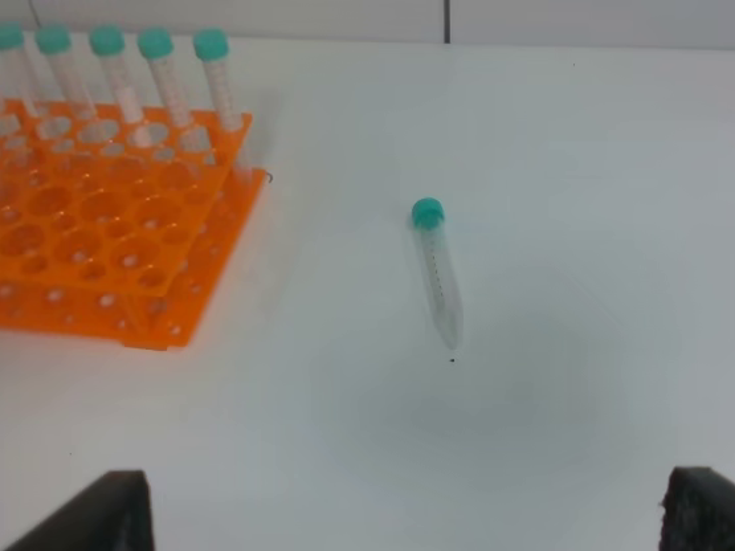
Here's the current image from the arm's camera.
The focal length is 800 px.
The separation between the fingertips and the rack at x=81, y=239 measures 15 in.
